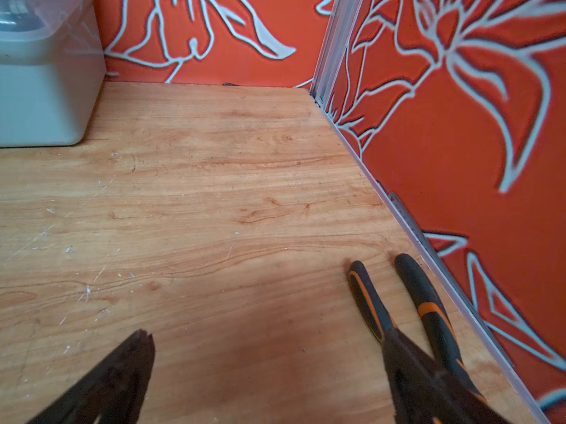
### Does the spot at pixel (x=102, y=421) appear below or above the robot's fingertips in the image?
below

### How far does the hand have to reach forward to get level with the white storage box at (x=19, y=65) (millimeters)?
162

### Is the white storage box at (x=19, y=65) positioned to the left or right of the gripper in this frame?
left

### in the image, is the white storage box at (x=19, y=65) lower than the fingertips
no

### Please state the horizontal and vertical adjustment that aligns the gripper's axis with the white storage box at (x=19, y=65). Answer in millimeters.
left: 207 and up: 98

